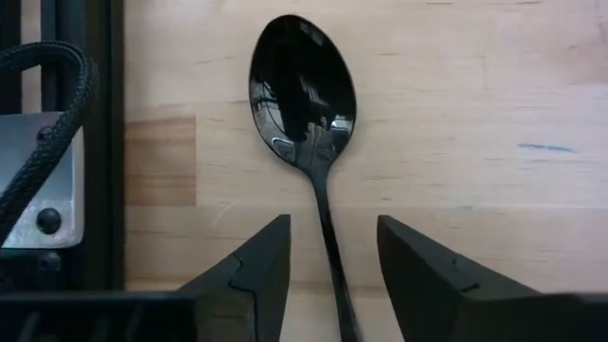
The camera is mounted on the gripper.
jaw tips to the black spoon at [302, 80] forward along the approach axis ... 1.6 cm
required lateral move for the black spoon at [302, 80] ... Left
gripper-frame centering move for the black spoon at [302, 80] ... 1.2 cm to the left, 4.9 cm up
